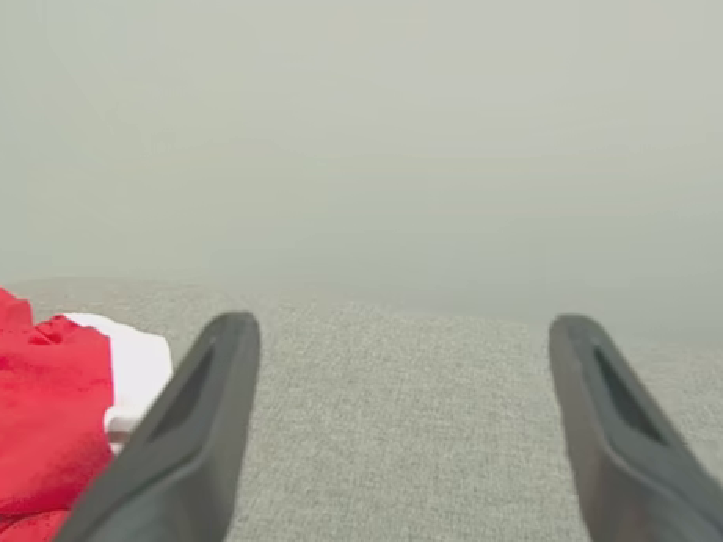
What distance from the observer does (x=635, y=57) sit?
0.612 meters

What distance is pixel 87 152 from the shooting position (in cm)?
76.6

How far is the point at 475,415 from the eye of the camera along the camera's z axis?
1.110ft

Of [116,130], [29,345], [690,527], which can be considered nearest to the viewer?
[690,527]

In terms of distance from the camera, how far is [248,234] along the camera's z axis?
2.508ft

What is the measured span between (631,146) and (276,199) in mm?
328

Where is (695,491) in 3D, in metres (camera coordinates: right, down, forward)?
(0.033, 0.021, 0.072)

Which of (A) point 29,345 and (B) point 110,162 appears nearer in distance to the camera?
(A) point 29,345

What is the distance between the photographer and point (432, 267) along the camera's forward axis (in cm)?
73.4

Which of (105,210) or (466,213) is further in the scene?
(105,210)

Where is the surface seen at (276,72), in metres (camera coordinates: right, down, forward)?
(-0.073, -0.175, 0.688)

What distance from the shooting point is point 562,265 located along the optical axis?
70.2 centimetres

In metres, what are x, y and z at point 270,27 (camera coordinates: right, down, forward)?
(-0.076, -0.210, 0.673)

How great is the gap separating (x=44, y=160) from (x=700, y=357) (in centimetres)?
63.9

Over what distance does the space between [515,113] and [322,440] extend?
0.422 m

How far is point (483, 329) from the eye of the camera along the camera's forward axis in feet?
1.408

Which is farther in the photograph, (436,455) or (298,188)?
(298,188)

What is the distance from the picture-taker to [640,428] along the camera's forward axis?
8.3 cm

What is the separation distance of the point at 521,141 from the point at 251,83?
0.245 m

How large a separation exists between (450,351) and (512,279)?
1.116 ft

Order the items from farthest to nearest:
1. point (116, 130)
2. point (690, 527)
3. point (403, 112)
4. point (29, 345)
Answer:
point (116, 130), point (403, 112), point (29, 345), point (690, 527)

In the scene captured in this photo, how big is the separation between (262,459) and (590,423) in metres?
0.239

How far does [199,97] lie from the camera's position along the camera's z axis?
2.348ft
